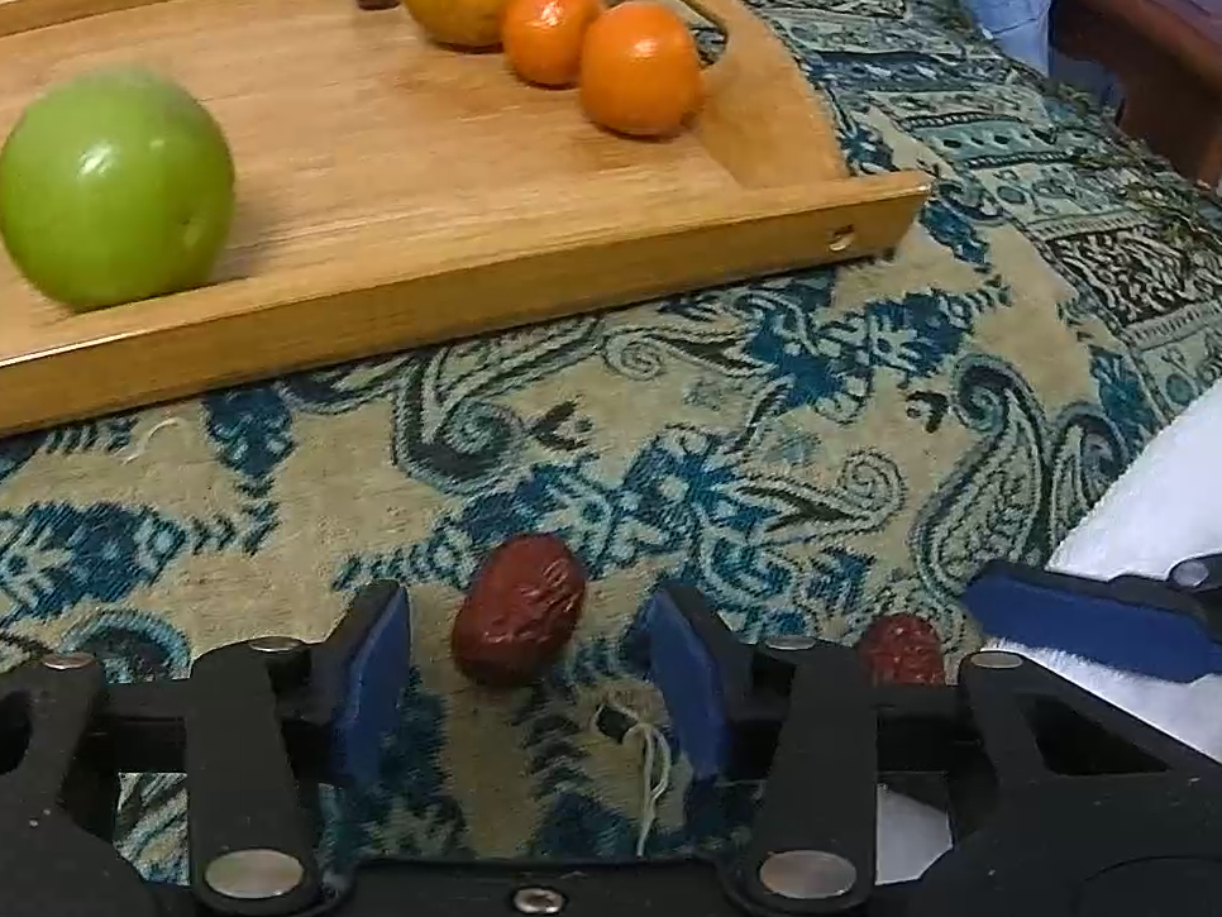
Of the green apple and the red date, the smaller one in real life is the red date.
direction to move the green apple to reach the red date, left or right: right
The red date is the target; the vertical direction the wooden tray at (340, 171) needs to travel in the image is down.
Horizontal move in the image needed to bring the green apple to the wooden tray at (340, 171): right.
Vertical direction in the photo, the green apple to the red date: down.
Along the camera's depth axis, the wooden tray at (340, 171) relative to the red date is farther.
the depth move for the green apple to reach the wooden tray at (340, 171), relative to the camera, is farther
